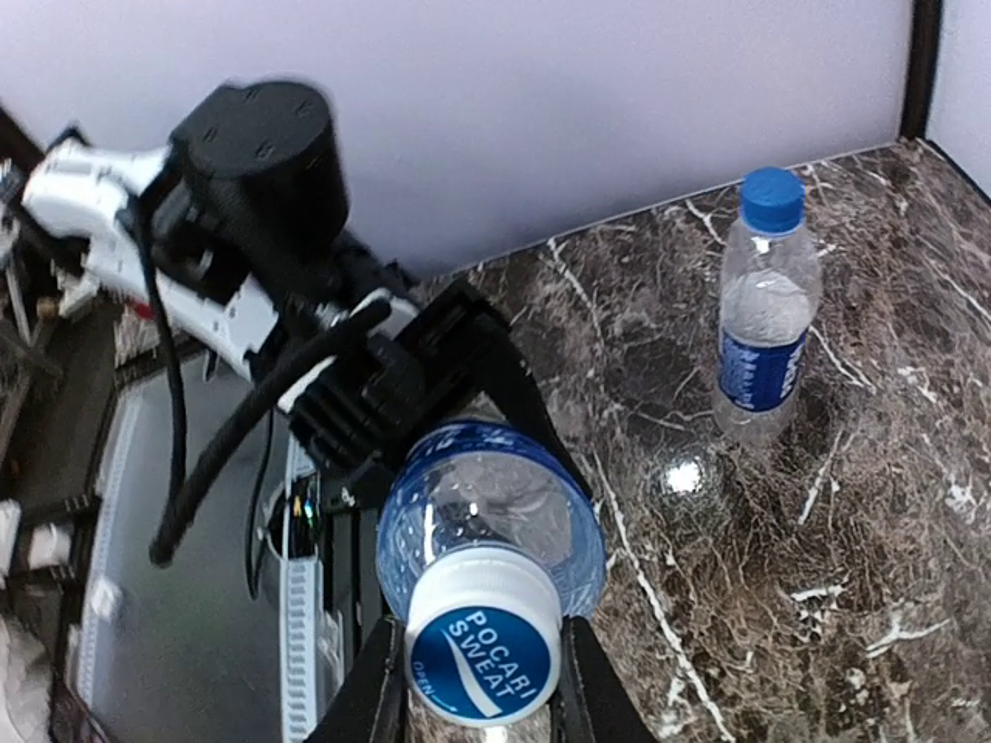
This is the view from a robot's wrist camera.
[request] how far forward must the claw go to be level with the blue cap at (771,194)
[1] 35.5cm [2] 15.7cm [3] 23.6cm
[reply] [2] 15.7cm
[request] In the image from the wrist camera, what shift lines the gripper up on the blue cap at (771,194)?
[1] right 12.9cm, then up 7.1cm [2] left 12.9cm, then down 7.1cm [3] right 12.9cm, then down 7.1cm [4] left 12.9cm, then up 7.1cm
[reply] [1] right 12.9cm, then up 7.1cm
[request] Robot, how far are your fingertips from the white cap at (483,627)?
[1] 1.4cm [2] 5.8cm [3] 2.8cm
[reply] [1] 1.4cm
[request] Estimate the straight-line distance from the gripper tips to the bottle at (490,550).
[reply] 1.9cm
